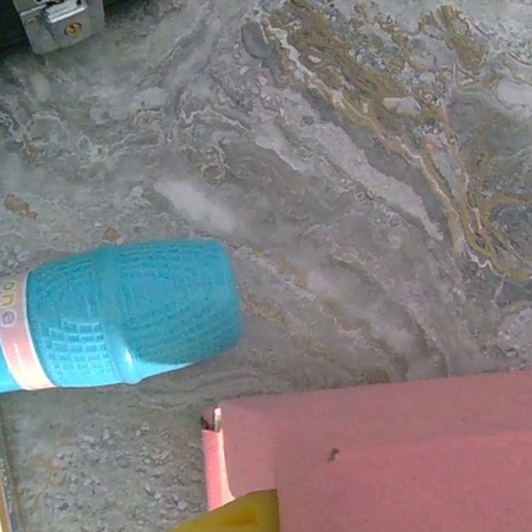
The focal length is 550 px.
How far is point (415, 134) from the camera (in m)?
0.23
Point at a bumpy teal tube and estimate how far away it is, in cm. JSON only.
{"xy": [32, 340], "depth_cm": 15.6}
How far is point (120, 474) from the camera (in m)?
0.20
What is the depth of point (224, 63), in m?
0.21
